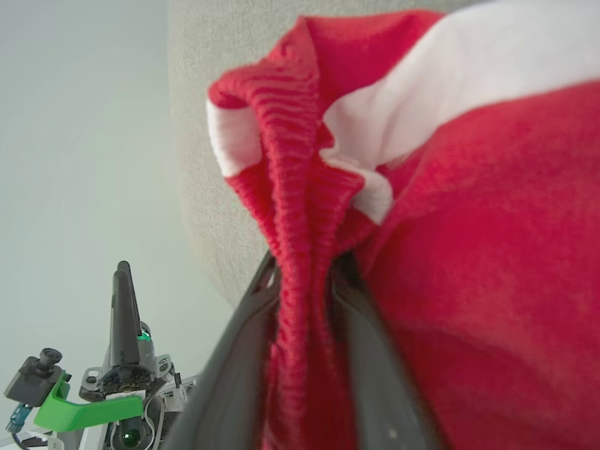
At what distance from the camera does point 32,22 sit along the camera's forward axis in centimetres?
50.7

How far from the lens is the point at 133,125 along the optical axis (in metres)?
0.543

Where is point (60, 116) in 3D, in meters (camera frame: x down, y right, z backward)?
(-0.194, -0.427, -0.532)

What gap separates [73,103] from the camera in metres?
0.534

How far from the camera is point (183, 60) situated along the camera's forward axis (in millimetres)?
378

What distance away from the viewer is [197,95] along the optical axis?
13.03 inches

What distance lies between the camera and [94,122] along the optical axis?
538 mm

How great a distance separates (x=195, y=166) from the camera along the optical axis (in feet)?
1.189

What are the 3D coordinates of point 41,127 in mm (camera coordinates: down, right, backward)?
(-177, -466, -535)

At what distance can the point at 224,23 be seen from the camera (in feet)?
0.882

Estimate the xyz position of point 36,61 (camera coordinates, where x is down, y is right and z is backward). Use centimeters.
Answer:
(-29.2, -46.9, -52.2)

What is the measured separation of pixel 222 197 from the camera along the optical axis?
1.007ft
